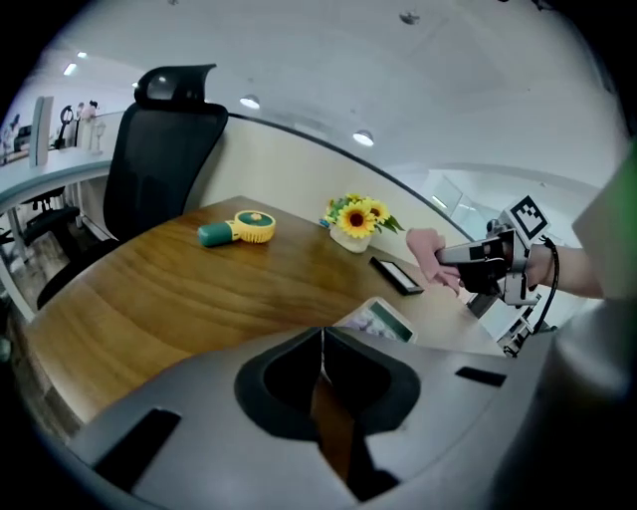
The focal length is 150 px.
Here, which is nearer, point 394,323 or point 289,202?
point 394,323

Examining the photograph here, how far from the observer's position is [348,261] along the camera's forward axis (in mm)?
388

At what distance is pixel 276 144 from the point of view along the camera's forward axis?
43.1 centimetres

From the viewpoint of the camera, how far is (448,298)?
0.47 meters

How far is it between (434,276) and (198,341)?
1.058 feet

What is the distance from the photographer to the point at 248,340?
0.433 ft

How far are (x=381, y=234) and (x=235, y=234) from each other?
526 millimetres

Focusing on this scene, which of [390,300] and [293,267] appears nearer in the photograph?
[293,267]

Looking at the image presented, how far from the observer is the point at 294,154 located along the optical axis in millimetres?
450

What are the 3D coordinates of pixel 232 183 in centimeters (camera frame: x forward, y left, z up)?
(47.8, 33.1, 25.8)

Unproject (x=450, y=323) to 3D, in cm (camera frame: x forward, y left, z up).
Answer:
(31.4, -34.8, -18.9)

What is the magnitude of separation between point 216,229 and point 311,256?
192mm

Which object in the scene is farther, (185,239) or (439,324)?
(439,324)

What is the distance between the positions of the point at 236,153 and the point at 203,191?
0.665 feet

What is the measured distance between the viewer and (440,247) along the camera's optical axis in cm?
21.5

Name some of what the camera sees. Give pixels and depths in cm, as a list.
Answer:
- calculator (383,322): 20.3 cm

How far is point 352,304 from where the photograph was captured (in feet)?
0.81

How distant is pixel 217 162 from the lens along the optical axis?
0.44 m
